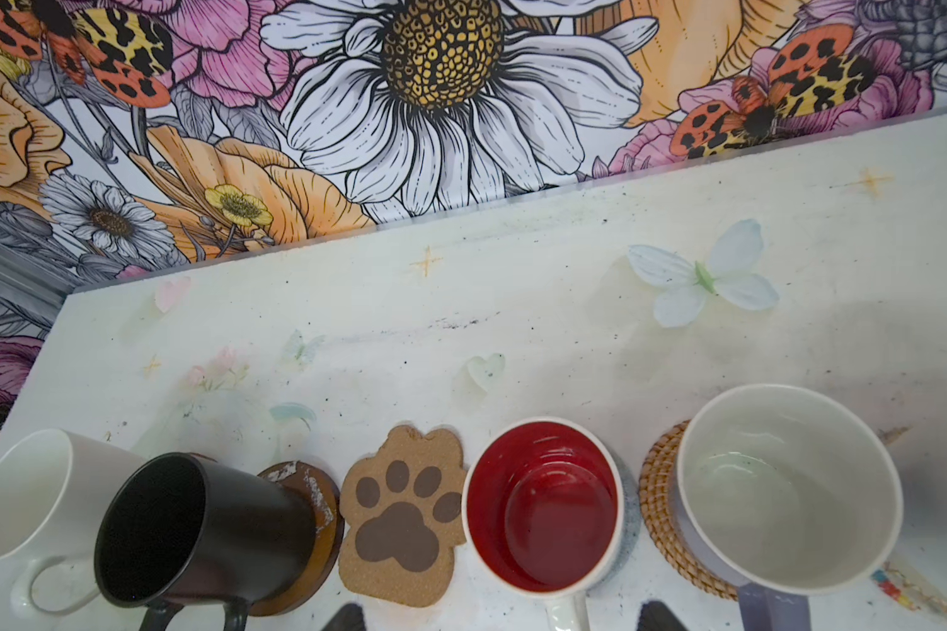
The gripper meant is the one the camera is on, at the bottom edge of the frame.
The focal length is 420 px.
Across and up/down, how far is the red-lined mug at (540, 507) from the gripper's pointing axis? right by 2.5 cm / down by 11.7 cm
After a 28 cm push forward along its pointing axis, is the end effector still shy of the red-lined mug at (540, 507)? nope
